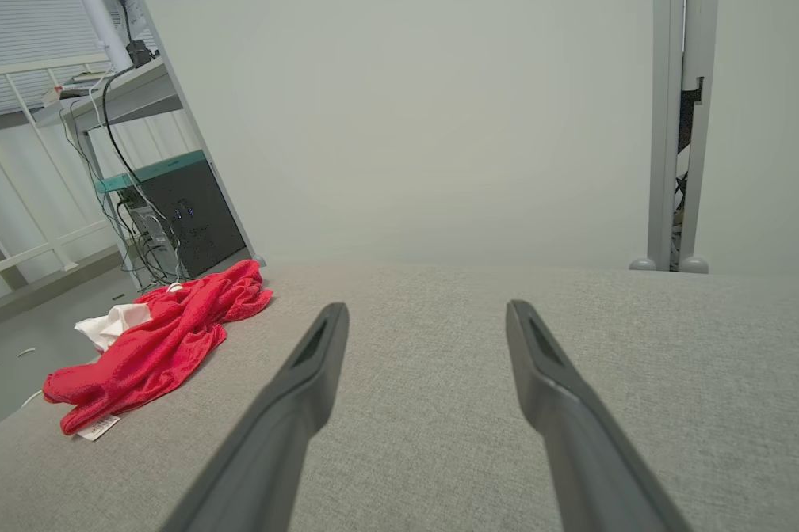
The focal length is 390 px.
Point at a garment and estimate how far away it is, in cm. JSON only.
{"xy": [145, 366], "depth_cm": 35.2}
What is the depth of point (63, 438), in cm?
33.1
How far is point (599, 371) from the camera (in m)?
0.252
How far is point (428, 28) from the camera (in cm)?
61.0
